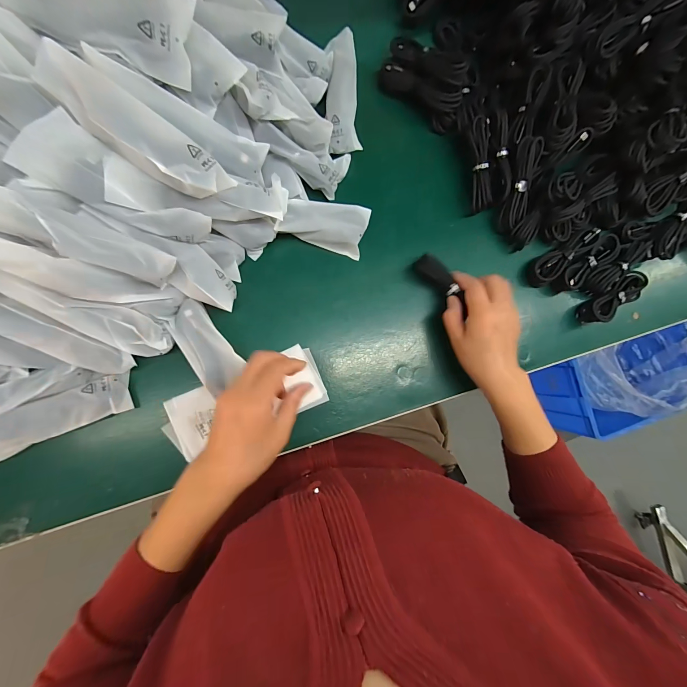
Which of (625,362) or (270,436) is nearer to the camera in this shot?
(270,436)

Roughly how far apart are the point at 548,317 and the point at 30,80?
59.6 centimetres

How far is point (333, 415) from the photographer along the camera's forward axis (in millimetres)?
362

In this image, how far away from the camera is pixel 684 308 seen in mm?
453

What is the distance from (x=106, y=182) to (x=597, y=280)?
0.580m

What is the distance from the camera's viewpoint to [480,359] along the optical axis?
33.5cm

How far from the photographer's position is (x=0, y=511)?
304mm

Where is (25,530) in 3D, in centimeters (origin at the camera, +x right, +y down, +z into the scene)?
(-32.0, 18.8, 30.3)

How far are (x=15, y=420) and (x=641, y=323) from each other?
77.4 cm

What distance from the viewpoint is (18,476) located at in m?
0.305

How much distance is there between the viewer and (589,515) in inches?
12.41

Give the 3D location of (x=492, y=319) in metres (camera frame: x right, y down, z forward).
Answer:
(0.162, -0.027, 0.328)

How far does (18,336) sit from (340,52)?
1.540 feet

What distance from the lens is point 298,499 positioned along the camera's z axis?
0.238 m

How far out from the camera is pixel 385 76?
0.405 meters

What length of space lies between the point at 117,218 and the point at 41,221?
52 mm

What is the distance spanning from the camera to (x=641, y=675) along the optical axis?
0.150m

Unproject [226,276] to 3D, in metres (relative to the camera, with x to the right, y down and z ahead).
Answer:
(-0.130, -0.075, 0.335)

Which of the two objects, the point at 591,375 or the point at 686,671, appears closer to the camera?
the point at 686,671

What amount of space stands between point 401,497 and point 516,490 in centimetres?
23.7

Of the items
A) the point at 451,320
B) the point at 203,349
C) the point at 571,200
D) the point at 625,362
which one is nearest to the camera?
the point at 203,349

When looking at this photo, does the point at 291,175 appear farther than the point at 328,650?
Yes

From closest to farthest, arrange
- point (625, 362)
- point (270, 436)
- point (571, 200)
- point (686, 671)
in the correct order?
point (686, 671)
point (270, 436)
point (571, 200)
point (625, 362)
